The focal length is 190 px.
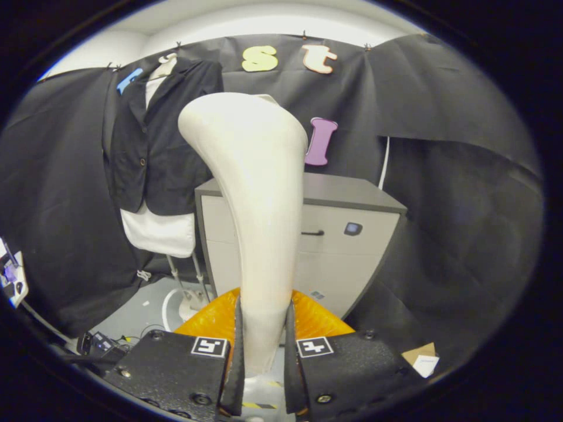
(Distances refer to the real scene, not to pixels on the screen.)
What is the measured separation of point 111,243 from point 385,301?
182.8cm

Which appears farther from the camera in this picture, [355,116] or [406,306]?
[355,116]

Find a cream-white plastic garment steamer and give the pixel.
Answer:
(250, 193)

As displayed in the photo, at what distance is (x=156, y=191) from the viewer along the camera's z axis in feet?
1.568

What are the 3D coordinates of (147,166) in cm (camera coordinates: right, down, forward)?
(-40.5, -15.9, 45.5)

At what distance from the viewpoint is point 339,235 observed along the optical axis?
43.3cm

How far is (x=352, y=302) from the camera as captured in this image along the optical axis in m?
0.532

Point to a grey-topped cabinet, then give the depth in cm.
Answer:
(343, 235), 43.2 cm

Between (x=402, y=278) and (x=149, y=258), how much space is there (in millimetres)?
1788

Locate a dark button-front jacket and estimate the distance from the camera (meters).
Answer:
(162,134), 0.436 meters

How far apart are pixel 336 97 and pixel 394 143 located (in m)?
0.412

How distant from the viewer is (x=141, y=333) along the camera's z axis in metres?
0.694

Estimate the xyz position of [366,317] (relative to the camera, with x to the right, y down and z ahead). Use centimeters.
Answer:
(51.7, 71.1, 84.7)

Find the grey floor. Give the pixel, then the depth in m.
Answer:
(138, 310), 0.869 m

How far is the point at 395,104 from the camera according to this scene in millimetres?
629

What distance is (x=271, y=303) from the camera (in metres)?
0.099

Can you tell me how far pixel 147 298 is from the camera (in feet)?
3.376

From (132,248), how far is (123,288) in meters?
0.416

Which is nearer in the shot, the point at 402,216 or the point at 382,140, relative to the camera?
the point at 402,216

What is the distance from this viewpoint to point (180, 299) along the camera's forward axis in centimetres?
112.2

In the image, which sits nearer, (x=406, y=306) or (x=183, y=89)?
(x=183, y=89)
